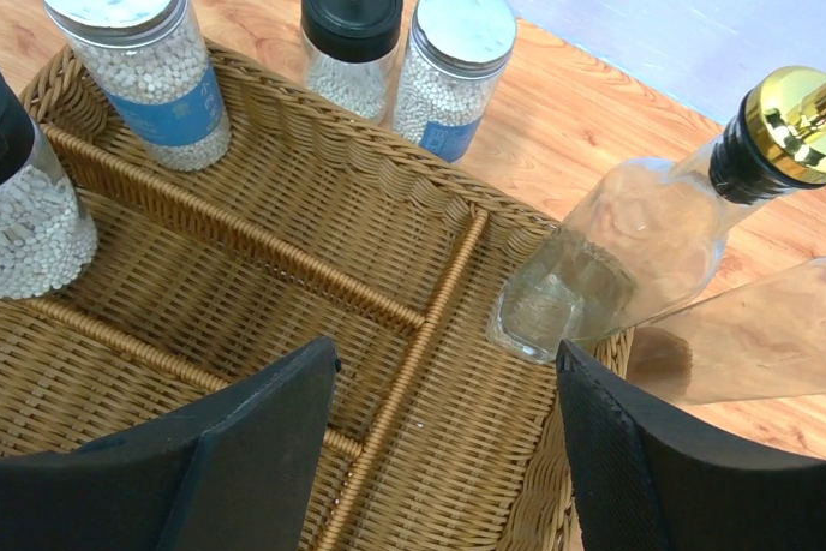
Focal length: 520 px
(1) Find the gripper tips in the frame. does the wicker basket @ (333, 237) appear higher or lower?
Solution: higher
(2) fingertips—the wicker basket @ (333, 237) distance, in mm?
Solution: 248 millimeters
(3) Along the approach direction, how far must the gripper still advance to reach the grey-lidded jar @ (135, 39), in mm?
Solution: 150 millimeters
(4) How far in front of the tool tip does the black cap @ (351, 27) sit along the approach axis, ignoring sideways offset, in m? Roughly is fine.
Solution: 0.24 meters
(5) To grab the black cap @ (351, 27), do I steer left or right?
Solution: left
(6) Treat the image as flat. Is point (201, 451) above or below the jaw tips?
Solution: below
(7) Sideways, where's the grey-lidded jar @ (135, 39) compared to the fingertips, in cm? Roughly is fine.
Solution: left by 14 centimeters
